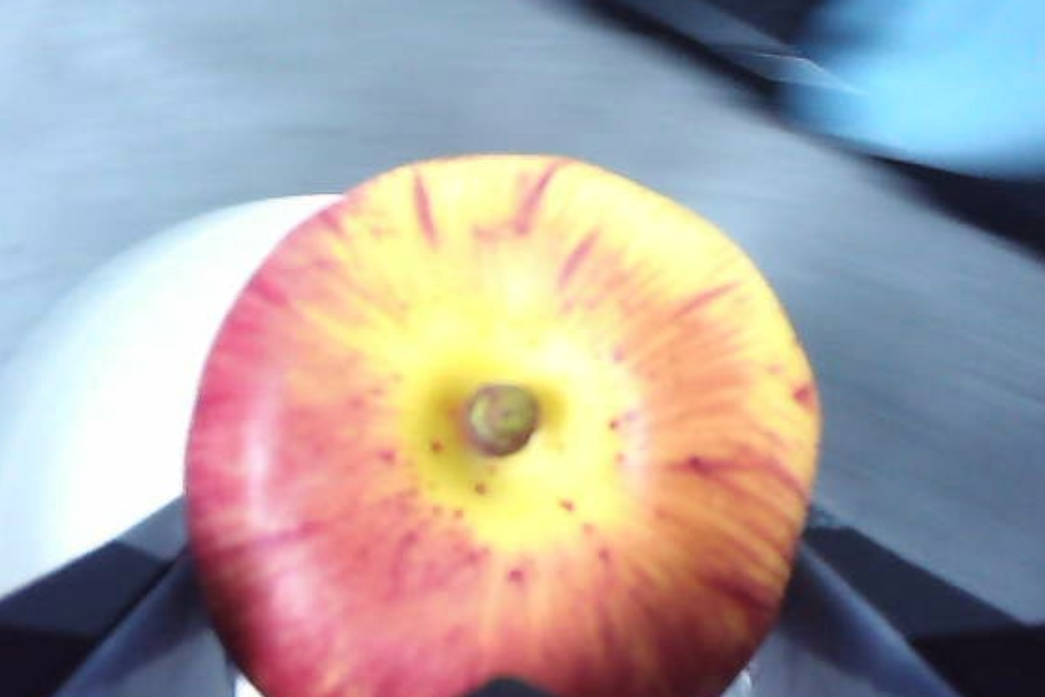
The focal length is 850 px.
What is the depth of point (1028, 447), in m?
0.23
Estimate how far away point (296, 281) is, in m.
0.10
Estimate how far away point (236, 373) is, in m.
0.10
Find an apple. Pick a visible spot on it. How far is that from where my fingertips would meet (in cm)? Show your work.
Where the fingertips would meet: at (492, 460), depth: about 13.4 cm
Apple: at (505, 430), depth: about 9.0 cm
Forward = object depth - fingertip depth = 9.0 - 13.4 = -4.4 cm
Right of the fingertips: about 0.1 cm
Down from the fingertips: about -1.2 cm
Straight-line distance = sqrt(forward^2 + right^2 + down^2) = sqrt((-4.4)^2 + 0.1^2 + (-1.2)^2) = 4.6 cm
